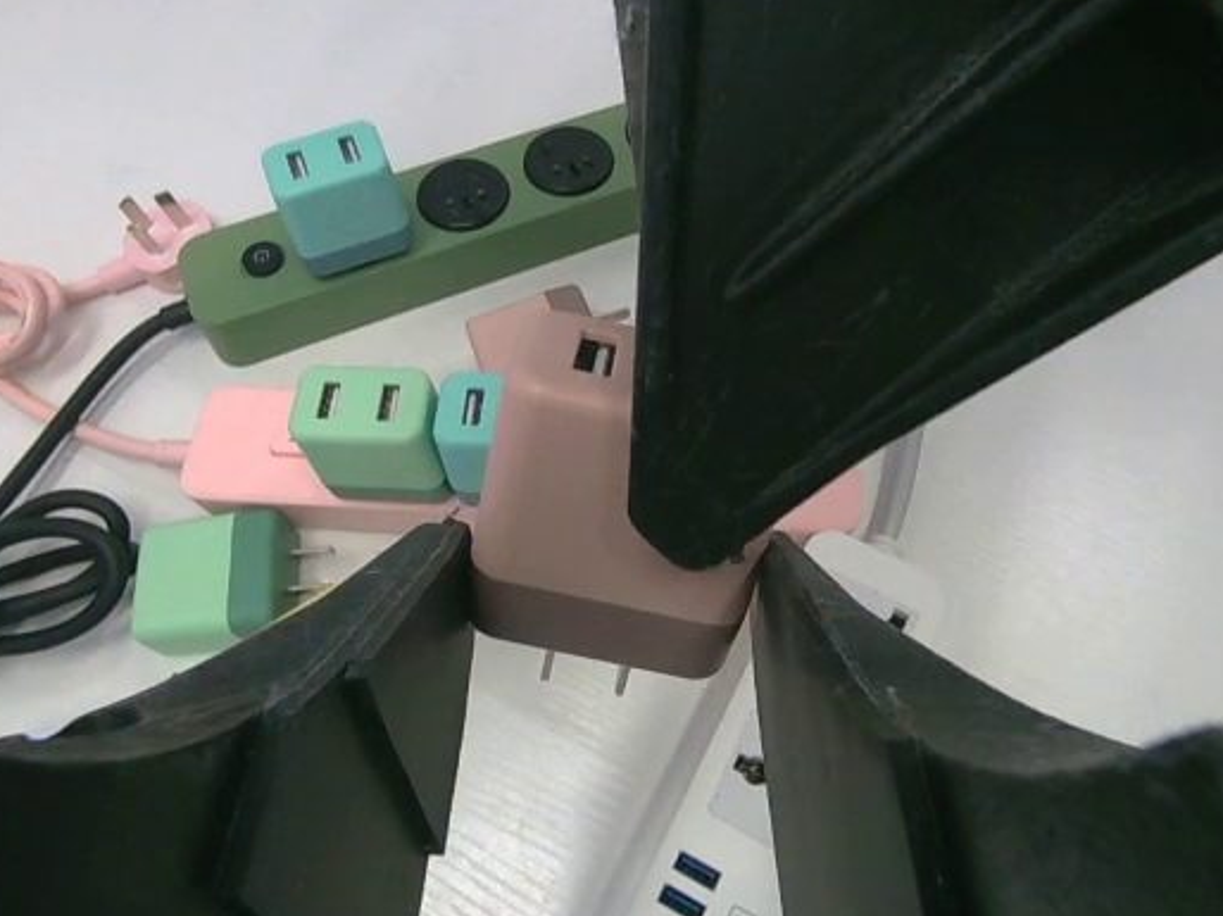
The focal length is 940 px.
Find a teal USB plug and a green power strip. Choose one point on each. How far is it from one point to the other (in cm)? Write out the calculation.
Teal USB plug: pixel (336, 193), depth ~ 31.2 cm
Green power strip: pixel (258, 300), depth ~ 34.3 cm
Offset across the image ~ 5.0 cm
Depth offset = 34.3 - 31.2 = 3.1 cm
Distance = sqrt(offset across the image**2 + depth offset**2) = sqrt(5.0**2 + 3.1**2) = 5.9 cm
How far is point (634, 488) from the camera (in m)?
0.114
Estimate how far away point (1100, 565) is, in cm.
32.8
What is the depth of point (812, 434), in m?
0.107
